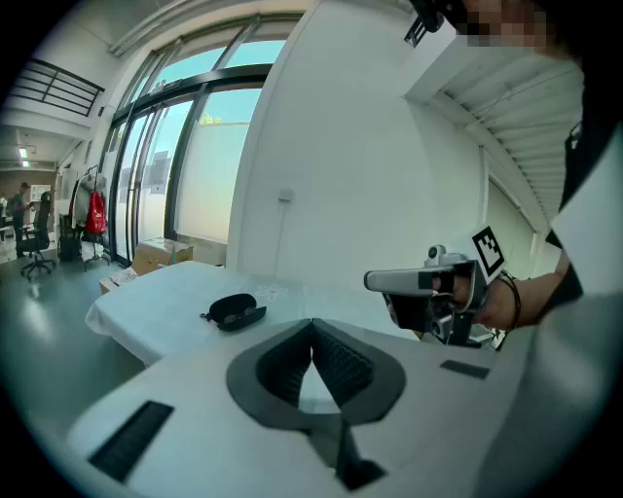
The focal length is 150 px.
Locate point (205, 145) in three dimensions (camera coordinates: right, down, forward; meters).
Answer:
(-1.137, -1.111, 1.178)

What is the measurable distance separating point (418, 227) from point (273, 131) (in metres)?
1.325

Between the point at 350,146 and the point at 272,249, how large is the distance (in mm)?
944

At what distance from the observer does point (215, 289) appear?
54.8 centimetres

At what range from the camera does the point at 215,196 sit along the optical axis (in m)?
1.296

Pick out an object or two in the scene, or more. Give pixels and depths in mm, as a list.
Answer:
- case [235,312]: 425 mm

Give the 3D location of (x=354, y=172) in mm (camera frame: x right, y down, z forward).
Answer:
(302, -539, 950)

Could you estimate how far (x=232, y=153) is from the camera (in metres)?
1.210

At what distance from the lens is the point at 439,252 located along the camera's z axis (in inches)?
6.85

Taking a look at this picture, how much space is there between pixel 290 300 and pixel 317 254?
48.5 cm

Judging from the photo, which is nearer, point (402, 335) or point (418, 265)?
point (402, 335)

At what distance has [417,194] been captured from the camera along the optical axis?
3.216 ft

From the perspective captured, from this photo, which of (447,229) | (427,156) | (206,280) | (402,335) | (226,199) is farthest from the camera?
(226,199)

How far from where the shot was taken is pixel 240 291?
0.586 metres

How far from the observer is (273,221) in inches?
39.38

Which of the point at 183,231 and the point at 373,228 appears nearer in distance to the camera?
the point at 373,228

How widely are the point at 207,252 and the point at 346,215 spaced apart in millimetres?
1620

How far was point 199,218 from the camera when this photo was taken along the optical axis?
4.371ft
